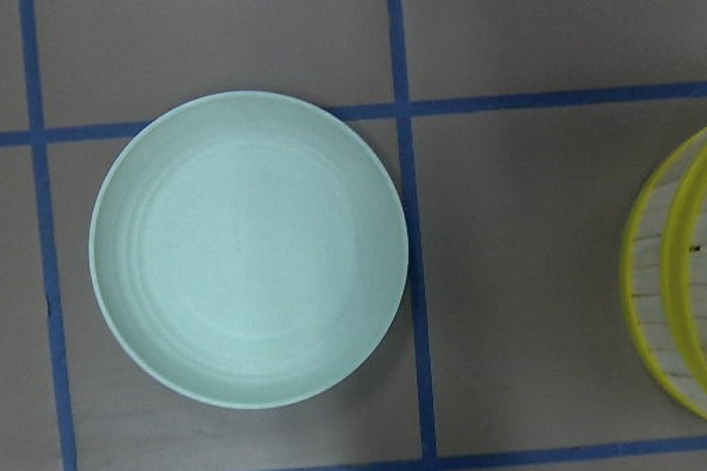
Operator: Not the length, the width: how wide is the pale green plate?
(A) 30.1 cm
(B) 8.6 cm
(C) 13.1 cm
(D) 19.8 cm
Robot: (D) 19.8 cm
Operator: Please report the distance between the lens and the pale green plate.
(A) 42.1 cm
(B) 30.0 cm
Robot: (A) 42.1 cm
